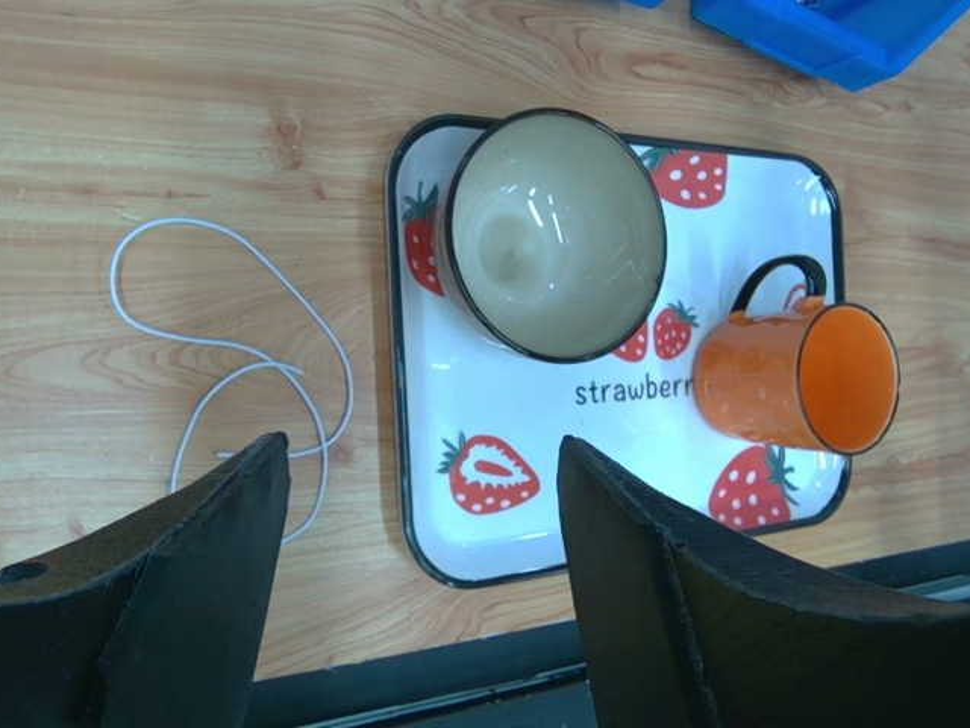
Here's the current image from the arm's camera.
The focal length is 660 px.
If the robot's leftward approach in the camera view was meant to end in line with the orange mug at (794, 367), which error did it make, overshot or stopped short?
overshot
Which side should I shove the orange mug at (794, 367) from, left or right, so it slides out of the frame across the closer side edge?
left
